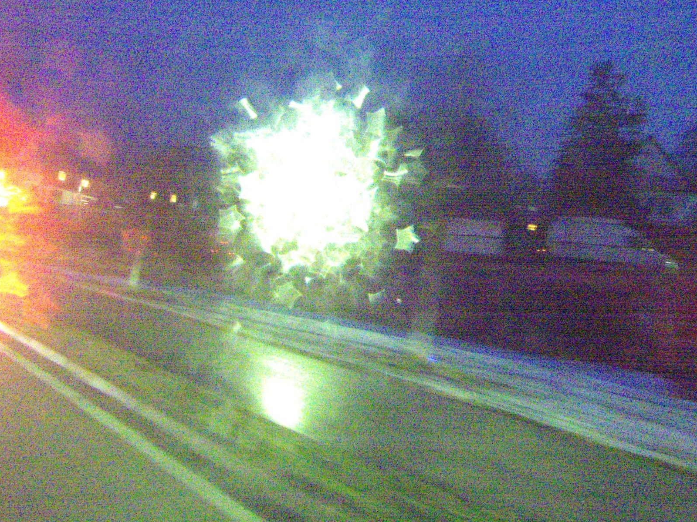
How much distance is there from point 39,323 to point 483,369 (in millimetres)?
8401

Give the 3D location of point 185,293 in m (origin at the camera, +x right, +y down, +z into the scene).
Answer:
(-6.97, 1.35, 18.73)

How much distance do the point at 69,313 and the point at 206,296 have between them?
10.9 meters

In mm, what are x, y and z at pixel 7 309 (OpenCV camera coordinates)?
(-5764, 797, 7490)

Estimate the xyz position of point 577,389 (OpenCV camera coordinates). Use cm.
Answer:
(465, 252, 846)

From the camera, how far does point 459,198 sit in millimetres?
8186

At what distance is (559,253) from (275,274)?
15018mm

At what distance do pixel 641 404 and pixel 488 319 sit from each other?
11557 millimetres

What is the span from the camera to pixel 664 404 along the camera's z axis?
829 cm

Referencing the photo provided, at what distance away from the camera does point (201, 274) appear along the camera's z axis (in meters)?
25.1

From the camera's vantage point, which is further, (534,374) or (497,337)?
(497,337)

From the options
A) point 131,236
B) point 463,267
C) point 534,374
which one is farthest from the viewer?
point 131,236

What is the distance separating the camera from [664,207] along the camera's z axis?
38037mm

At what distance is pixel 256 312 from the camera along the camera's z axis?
15523 millimetres

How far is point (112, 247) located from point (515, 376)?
2626 cm

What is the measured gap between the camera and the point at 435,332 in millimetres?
19146

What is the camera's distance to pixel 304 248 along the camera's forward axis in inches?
912

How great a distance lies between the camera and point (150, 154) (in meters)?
14.5

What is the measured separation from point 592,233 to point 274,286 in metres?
16.7

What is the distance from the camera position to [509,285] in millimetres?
19255

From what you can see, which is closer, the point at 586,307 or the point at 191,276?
the point at 586,307

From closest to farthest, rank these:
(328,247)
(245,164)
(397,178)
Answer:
(397,178), (328,247), (245,164)

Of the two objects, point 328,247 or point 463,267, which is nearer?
point 463,267
